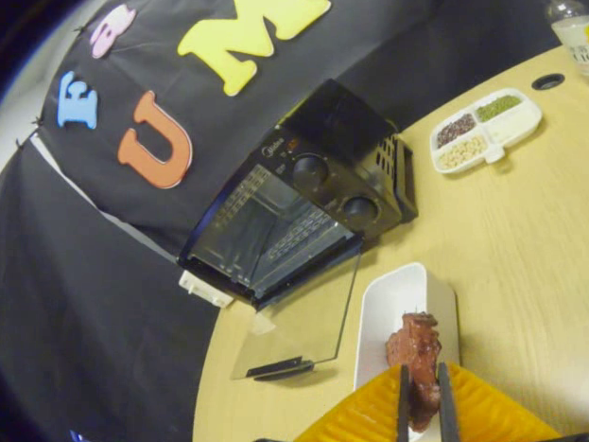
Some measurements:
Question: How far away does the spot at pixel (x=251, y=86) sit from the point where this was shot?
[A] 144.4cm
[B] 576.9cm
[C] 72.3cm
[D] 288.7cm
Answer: C

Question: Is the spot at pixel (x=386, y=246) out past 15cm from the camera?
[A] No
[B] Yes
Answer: B

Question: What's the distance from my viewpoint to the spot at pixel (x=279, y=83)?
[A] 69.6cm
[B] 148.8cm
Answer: A

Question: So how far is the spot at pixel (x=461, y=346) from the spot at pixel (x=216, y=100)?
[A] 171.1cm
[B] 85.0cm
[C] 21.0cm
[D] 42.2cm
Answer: B

